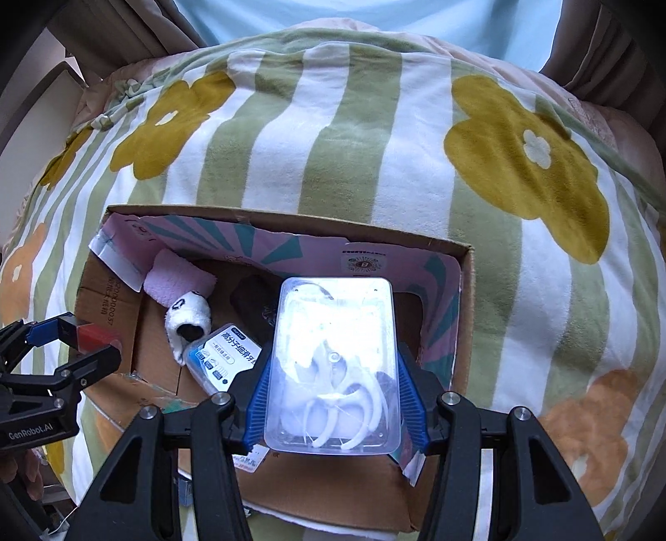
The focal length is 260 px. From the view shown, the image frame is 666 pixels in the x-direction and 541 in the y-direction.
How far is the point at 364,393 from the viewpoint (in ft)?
0.317

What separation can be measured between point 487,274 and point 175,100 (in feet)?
1.849

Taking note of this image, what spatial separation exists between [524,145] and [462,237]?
16.9cm

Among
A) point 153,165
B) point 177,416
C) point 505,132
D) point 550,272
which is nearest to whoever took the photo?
point 177,416

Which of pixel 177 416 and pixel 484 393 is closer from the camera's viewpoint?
pixel 177 416

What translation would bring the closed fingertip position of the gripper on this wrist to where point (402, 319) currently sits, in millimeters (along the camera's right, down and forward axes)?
(56, -8, 77)

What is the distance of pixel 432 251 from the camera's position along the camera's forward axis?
0.133 meters

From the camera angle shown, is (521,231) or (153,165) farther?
(153,165)

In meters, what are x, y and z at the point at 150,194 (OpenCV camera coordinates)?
(-0.245, -0.122, 0.266)

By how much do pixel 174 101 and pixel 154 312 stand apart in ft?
1.304

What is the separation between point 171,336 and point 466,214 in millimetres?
269

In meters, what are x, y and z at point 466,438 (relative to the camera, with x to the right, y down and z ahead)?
(0.038, 0.043, 0.056)

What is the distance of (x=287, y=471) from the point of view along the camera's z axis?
131 millimetres

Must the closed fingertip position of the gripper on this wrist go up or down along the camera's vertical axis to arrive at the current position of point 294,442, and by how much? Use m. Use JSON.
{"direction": "down", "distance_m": 0.026}

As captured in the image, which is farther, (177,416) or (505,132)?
(505,132)

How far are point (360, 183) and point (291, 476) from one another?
23.4 cm

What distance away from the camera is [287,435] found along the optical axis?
89 mm

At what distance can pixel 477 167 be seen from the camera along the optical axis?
0.672 feet

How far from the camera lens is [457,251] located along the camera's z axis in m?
0.127

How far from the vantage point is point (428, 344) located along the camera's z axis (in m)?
0.170

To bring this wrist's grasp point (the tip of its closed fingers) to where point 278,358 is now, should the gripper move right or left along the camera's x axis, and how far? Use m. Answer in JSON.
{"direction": "left", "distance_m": 0.025}

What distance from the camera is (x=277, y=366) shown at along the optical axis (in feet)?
0.346

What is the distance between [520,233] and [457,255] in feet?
0.380

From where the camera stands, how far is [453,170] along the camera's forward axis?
204mm

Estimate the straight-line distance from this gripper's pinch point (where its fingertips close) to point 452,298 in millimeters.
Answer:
74

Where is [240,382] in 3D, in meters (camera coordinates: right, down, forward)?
(-0.034, 0.036, 0.086)

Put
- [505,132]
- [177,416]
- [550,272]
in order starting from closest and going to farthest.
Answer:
[177,416] → [550,272] → [505,132]
